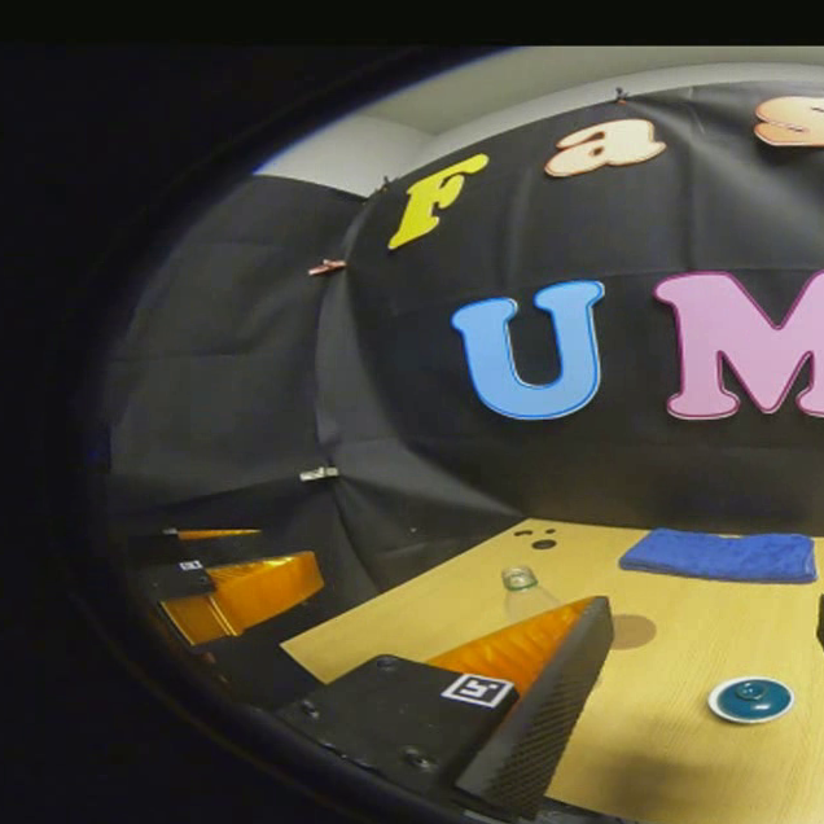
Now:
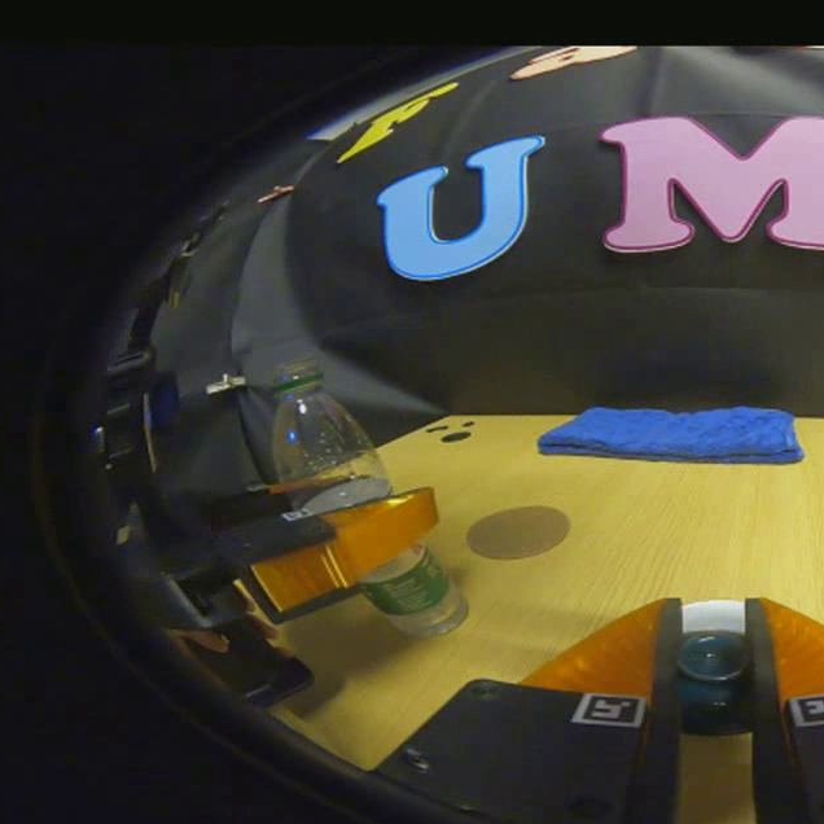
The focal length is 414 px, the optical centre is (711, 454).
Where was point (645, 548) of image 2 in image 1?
[708, 653]
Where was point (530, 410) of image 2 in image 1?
[599, 521]
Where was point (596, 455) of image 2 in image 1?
[665, 574]
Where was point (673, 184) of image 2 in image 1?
[720, 356]
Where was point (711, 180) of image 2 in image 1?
[752, 352]
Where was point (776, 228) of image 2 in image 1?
[804, 400]
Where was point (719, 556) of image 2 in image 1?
[761, 652]
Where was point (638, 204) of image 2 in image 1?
[693, 374]
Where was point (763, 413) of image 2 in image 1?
[790, 540]
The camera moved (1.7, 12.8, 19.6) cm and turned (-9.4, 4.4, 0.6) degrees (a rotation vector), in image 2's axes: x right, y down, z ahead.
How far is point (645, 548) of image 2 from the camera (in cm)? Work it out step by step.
Match in image 1: (708, 653)
Lens distortion: too large to triangulate
Estimated depth ≈ 35.8 cm
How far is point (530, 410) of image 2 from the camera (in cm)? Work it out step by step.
Match in image 1: (599, 521)
Lens distortion: too large to triangulate
Estimated depth ≈ 73.7 cm
